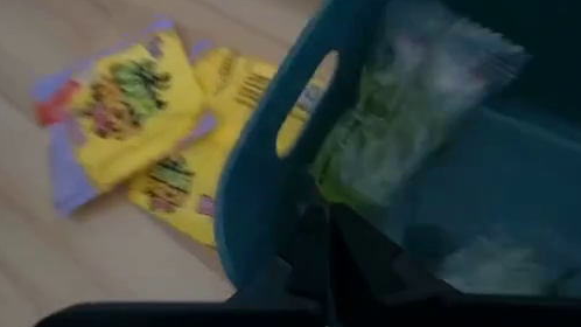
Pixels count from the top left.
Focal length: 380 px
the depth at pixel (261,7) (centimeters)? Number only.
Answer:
18.3
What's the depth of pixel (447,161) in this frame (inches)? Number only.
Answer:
5.4
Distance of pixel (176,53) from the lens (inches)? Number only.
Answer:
6.8
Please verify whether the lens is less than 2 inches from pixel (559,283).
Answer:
nope
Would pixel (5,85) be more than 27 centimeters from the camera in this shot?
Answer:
nope
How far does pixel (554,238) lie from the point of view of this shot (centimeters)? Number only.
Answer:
12.4
